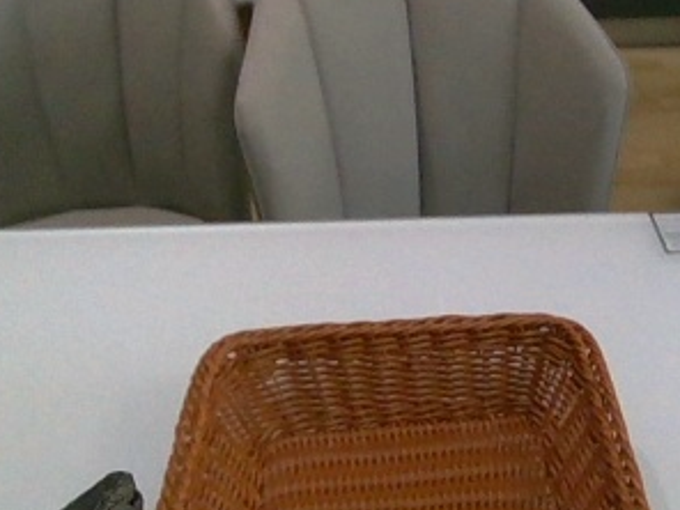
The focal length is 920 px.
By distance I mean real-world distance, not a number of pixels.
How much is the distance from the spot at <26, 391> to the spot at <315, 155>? roughly 0.530m
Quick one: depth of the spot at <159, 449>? roughly 0.603m
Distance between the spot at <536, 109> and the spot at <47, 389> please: roughly 0.649m
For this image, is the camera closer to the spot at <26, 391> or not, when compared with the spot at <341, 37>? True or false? true
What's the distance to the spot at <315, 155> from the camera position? roughly 1.117m
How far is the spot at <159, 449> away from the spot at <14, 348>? roughly 0.182m
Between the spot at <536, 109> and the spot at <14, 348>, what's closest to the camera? the spot at <14, 348>
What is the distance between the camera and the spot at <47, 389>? roughly 0.674m
